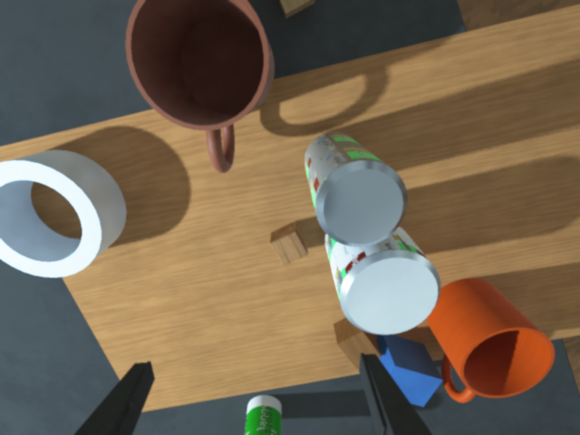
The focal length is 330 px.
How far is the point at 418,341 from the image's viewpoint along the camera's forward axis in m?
0.390

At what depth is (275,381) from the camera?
0.412 m

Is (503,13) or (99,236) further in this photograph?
(503,13)

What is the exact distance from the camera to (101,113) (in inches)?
11.47

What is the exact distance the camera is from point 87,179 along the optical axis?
28.0 centimetres

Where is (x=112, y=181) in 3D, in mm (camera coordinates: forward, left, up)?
(310, 169, 34)

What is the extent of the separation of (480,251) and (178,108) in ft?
1.065

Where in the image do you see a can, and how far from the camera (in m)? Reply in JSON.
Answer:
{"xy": [384, 284], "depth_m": 0.231}

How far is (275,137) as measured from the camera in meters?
0.300

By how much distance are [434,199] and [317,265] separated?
0.446ft

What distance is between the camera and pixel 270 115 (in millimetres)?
293

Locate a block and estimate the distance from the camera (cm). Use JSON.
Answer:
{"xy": [288, 243], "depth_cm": 31.0}

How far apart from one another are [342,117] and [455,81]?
0.102 m

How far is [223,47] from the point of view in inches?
10.59

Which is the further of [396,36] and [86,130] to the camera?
[86,130]

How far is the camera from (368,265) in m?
0.225

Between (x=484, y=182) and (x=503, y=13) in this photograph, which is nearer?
(x=484, y=182)

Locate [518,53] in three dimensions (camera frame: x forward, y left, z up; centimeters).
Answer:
(27.6, -19.4, 14.0)

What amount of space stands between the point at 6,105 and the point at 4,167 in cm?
6.9

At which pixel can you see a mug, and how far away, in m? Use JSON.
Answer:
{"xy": [200, 65], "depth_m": 0.274}
